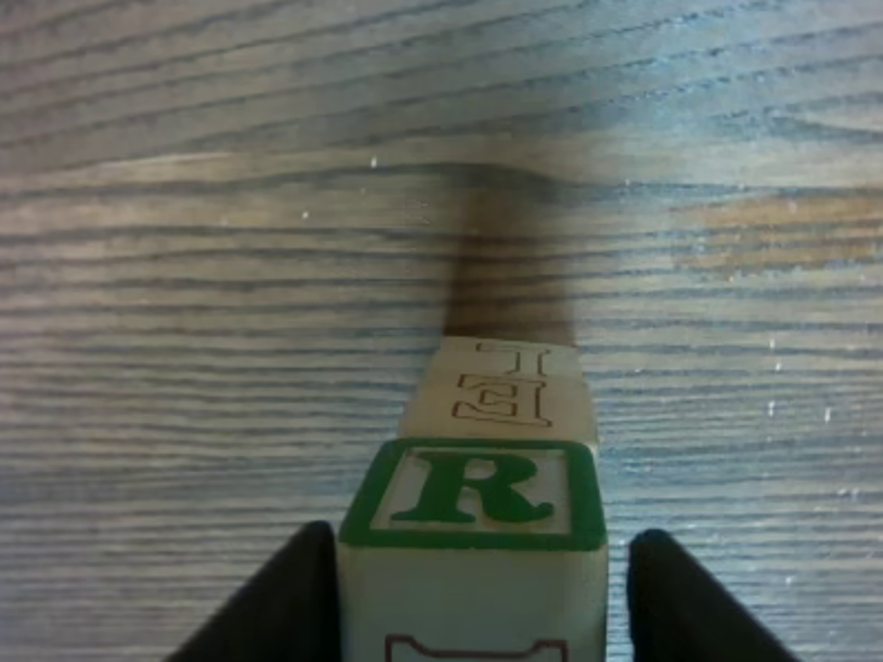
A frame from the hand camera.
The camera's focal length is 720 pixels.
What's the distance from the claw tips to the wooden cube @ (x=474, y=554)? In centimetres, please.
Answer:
My estimate: 1.9 cm.
